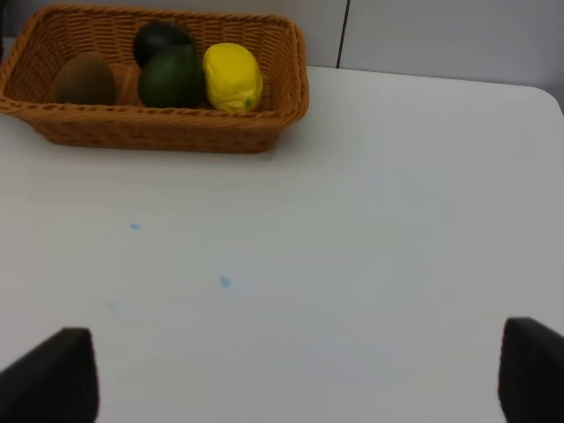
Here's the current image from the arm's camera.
The estimated depth of the orange basket at <150, 128> from the camera is 51.4 centimeters.
The depth at the spot at pixel <173, 133> is 52.4 centimeters.
Behind the spot at pixel <520, 338>, at a greater camera distance, sits the spot at pixel <122, 283>, by 33.6 centimeters.
The estimated distance from the orange basket at <150, 128> to the spot at pixel <150, 144> is 3.3 centimeters.
Of the spot at pixel <160, 313> and the spot at pixel <150, 144>, the shallower in depth is the spot at pixel <160, 313>.
The depth at the spot at pixel <137, 274> is 45.2 centimeters.
From the lens, the spot at pixel <129, 398> is about 37.8 centimeters away.
The 3D distance between the spot at pixel <160, 313> and the spot at pixel <520, 338> comes to 35.4 centimeters.
